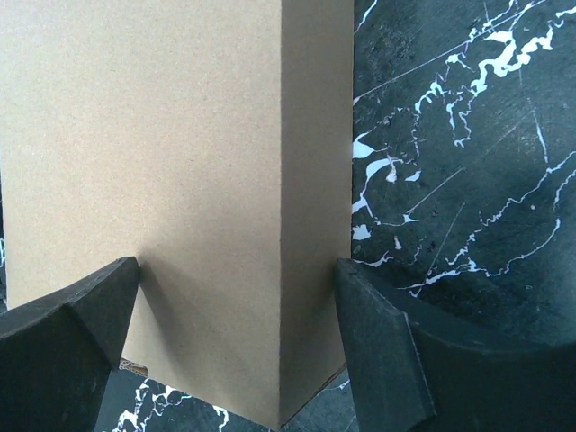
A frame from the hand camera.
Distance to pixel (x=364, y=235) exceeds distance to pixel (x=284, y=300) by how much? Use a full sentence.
Relative to pixel (x=284, y=300), pixel (x=364, y=235) is further back by 46 millimeters.
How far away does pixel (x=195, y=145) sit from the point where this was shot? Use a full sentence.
The camera is separated from pixel (x=195, y=145) by 131 millimeters.
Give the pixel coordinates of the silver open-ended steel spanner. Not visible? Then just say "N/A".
N/A
